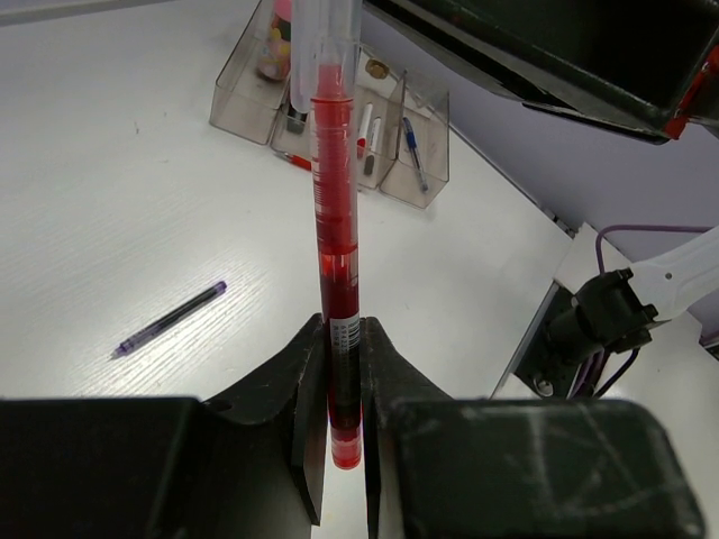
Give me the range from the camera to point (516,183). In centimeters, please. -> 79.8 centimeters
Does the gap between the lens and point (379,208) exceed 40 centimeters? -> yep
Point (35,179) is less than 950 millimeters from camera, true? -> yep
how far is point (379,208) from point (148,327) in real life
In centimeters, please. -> 32.6 centimeters
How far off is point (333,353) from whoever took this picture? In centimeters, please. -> 11.7 centimeters
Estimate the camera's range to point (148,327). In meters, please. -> 0.389 meters
